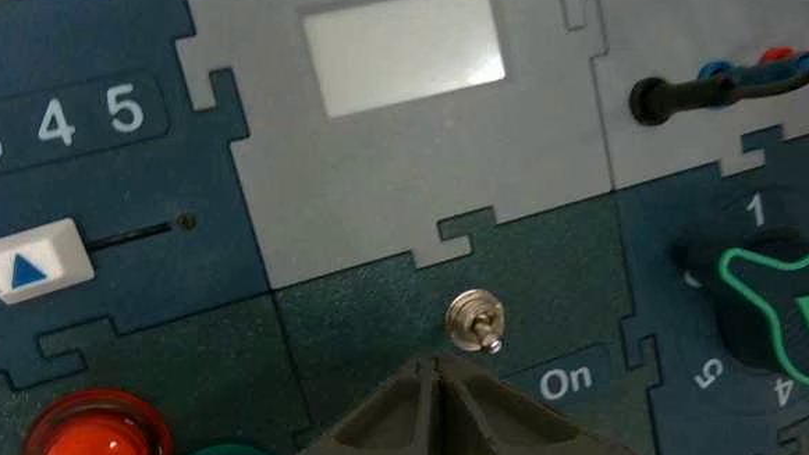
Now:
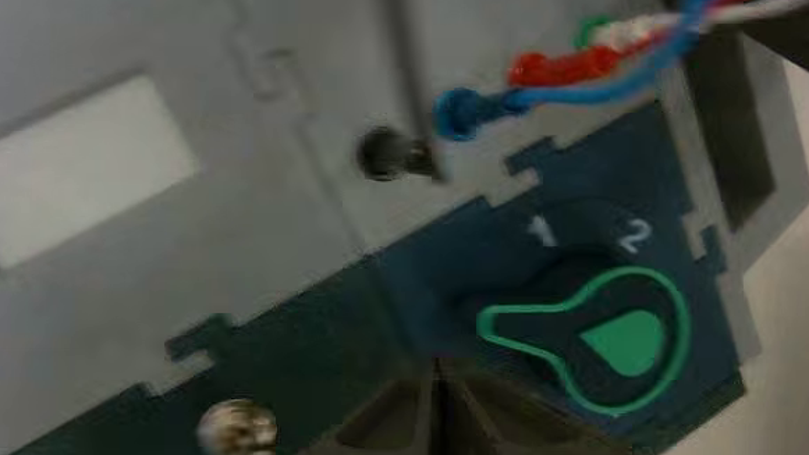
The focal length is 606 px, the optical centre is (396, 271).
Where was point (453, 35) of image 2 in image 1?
[724, 16]
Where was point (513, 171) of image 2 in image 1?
[745, 148]
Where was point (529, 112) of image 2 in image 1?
[770, 96]
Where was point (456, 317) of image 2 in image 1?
[675, 263]
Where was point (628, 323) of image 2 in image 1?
out of view
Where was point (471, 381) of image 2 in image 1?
on the gripper
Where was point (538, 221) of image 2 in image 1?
[756, 200]
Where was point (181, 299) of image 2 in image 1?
[463, 184]
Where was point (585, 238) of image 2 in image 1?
[790, 226]
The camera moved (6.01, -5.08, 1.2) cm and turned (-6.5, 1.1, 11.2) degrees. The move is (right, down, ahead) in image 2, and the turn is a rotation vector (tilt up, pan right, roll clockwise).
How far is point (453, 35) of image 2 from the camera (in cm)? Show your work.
Match in image 1: (724, 16)
Lens distortion: small
With the camera's turn undone = (724, 16) rotated by (6.5, -1.1, -11.2) degrees = (664, -129)
Parallax in x = 664 - 453 = 211 px
Pixels from centre = 664 - 396 = 268 px
Depth = (focal length * move right - pixels from centre * move ahead) / parallax = (606 * 6.01 - 268 * 1.2) / 211 = (3642.06 - 321.6) / 211 = 3320.46 / 211 = 15.7 cm
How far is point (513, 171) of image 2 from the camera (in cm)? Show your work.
Match in image 1: (745, 148)
Lens distortion: small
With the camera's turn undone = (745, 148) rotated by (6.5, -1.1, -11.2) degrees = (704, 9)
Parallax in x = 704 - 513 = 191 px
Pixels from centre = 704 - 396 = 308 px
Depth = (focal length * move right - pixels from centre * move ahead) / parallax = (606 * 6.01 - 308 * 1.2) / 191 = (3642.06 - 369.6) / 191 = 3272.46 / 191 = 17.1 cm
